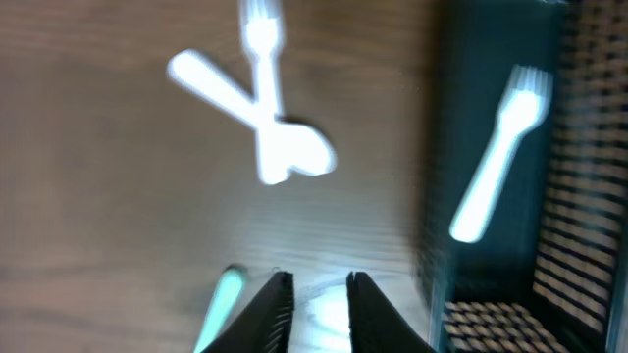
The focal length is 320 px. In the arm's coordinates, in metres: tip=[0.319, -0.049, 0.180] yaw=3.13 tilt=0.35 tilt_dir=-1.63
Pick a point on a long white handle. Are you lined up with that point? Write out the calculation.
Long white handle: pixel (472, 219)
Spot straight below the gripper: (311, 191)
Error right in the image ≈ 0.146 m
Error up in the image ≈ -0.024 m
Image right, in the arm's axes = (cos(yaw), sin(yaw)) = (cos(3.13), sin(3.13)) = (-1.000, 0.012)
Image up, in the arm's axes = (-sin(yaw), cos(yaw)) = (-0.012, -1.000)
Move = error right * image right + error up * image up = 0.146 * (-1.000, 0.012) + (-0.024) * (-0.012, -1.000) = (-0.146, 0.026) m
Goal = tip + move = (0.319, -0.049) + (-0.146, 0.026) = (0.173, -0.023) m
Length of the move = sqrt((-0.146)^2 + 0.026^2) = 0.148 m
Lined up (within 0.02 m)? 0.148 >= 0.02, so no
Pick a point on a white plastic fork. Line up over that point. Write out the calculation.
White plastic fork: pixel (524, 104)
Spot straight below the gripper: (311, 191)
Error right in the image ≈ 0.182 m
Error up in the image ≈ 0.078 m
Image right, in the arm's axes = (cos(yaw), sin(yaw)) = (cos(3.13), sin(3.13)) = (-1.000, 0.012)
Image up, in the arm's axes = (-sin(yaw), cos(yaw)) = (-0.012, -1.000)
Move = error right * image right + error up * image up = 0.182 * (-1.000, 0.012) + 0.078 * (-0.012, -1.000) = (-0.183, -0.076) m
Goal = tip + move = (0.319, -0.049) + (-0.183, -0.076) = (0.136, -0.125) m
Length of the move = sqrt((-0.183)^2 + (-0.076)^2) = 0.198 m
Lined up before moving (within 0.02 m)? 0.198 >= 0.02, so no
